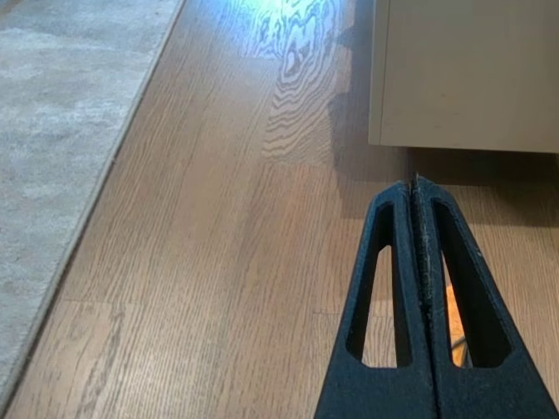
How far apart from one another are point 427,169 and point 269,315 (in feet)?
1.384

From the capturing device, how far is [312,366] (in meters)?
0.758

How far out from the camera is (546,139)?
812 mm

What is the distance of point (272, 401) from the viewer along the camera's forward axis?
73.3cm

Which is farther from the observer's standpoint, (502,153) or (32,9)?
(32,9)

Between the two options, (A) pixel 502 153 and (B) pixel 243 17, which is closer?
(A) pixel 502 153

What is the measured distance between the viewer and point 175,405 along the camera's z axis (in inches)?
29.41

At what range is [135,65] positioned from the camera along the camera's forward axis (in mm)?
1220

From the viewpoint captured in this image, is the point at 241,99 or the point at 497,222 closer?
the point at 497,222

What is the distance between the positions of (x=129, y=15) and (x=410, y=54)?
85.9 centimetres

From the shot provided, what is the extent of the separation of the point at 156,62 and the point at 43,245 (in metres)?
0.497

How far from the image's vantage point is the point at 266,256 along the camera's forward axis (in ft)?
2.895

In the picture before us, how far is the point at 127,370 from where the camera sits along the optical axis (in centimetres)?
78.7

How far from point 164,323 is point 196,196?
0.249m

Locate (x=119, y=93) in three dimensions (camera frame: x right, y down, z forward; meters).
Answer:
(-0.326, -0.241, 1.167)

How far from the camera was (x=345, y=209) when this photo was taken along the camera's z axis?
92.9 cm

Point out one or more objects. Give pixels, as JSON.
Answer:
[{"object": "cloth", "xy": [453, 313]}]

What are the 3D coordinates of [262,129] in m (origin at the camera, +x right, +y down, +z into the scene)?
(-0.032, -0.158, 1.070)
